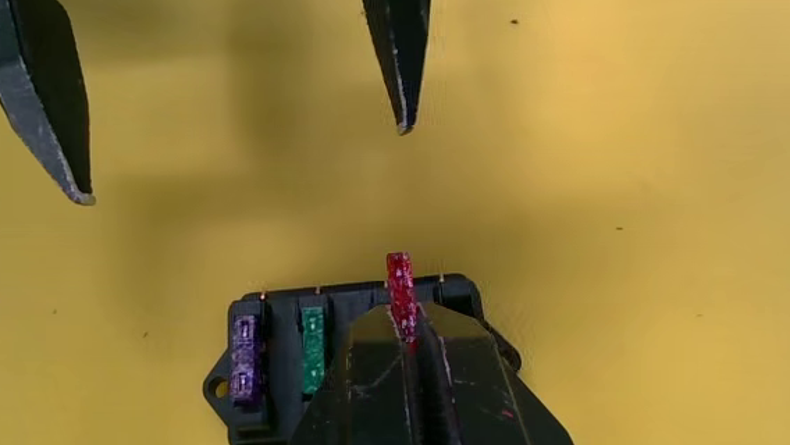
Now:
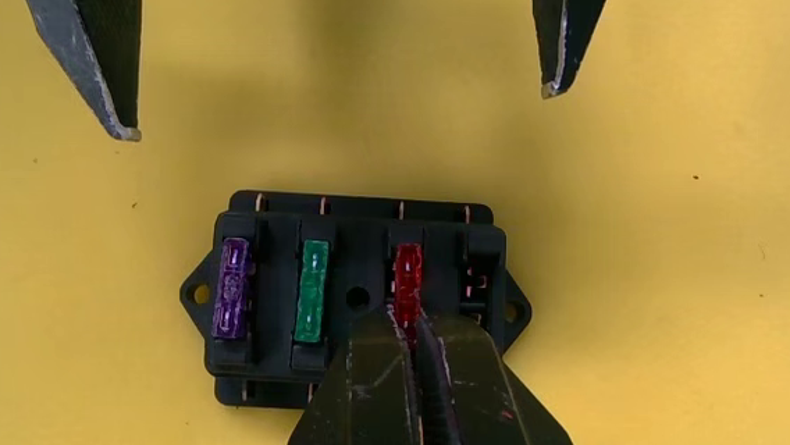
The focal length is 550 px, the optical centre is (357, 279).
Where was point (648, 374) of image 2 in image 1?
[568, 365]
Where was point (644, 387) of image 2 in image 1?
[567, 376]
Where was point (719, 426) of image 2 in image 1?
[640, 400]
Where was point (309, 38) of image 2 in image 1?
[239, 138]
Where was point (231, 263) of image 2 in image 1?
moved
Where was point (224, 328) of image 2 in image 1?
moved
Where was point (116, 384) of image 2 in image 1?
out of view
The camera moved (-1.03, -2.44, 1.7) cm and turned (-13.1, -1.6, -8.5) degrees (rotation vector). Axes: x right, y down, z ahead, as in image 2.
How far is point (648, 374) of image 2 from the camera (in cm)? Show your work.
Same point in image 1: (568, 365)
Lens distortion: small
With the camera's turn undone = (568, 365) rotated by (13.1, 1.6, 8.5) degrees = (577, 270)
Disparity in y = 270 - 374 = -104 px
Pixels from centre = 270 - 279 = -9 px
Depth = (focal length * move down - pixels from centre * move ahead) / disparity = (550 * (-2.44) - (-9) * 1.7) / (-104) = (-1342 - (-15.3)) / (-104) = -1326.7 / (-104) = 12.8 cm
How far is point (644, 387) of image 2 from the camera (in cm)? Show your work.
Same point in image 1: (567, 376)
Lens distortion: small
With the camera's turn undone = (567, 376) rotated by (13.1, 1.6, 8.5) degrees = (573, 281)
Disparity in y = 281 - 387 = -106 px
Pixels from centre = 281 - 279 = 2 px
Depth = (focal length * move down - pixels from centre * move ahead) / disparity = (550 * (-2.44) - 2 * 1.7) / (-106) = (-1342 - 3.4) / (-106) = -1345.4 / (-106) = 12.7 cm
